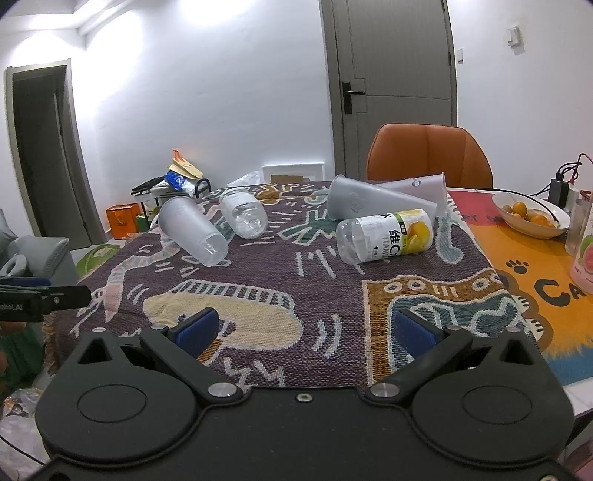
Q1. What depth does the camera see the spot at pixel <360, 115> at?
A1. Roughly 1.68 m

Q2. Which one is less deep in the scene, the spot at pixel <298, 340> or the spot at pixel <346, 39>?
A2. The spot at pixel <298, 340>

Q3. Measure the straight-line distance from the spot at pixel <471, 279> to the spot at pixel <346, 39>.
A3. Roughly 1.80 m

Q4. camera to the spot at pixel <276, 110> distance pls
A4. Roughly 1.76 m

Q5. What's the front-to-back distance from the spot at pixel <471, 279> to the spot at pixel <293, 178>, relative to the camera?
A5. Roughly 1.64 m

